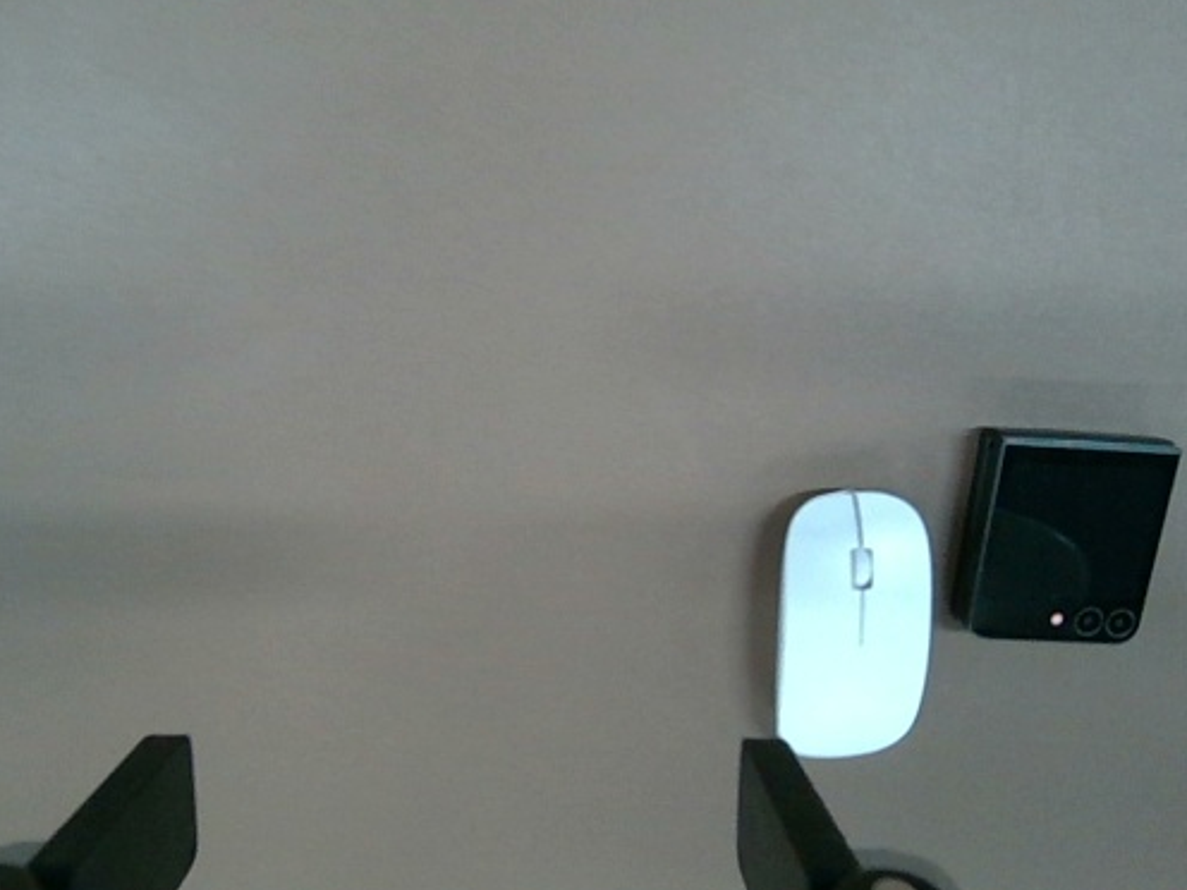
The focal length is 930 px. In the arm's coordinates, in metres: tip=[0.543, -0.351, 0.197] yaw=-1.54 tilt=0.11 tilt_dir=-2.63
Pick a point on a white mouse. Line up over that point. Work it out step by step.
White mouse: at (855, 618)
Where the gripper would land: (471, 506)
Gap right in the image ≈ 0.145 m
Gap up in the image ≈ -0.043 m
Image right, in the arm's axes = (cos(yaw), sin(yaw)) = (cos(-1.54), sin(-1.54)) = (0.031, -1.000)
Image up, in the arm's axes = (-sin(yaw), cos(yaw)) = (1.000, 0.031)
Move = gap right × image right + gap up × image up = 0.145 × (0.031, -1.000) + (-0.043) × (1.000, 0.031) = (-0.039, -0.146) m
Goal = tip + move = (0.543, -0.351) + (-0.039, -0.146) = (0.504, -0.497) m
Distance to move = √((-0.039)² + (-0.146)²) = 0.151 m
Lined up already (within 0.02 m)? 0.151 ≥ 0.02, so no
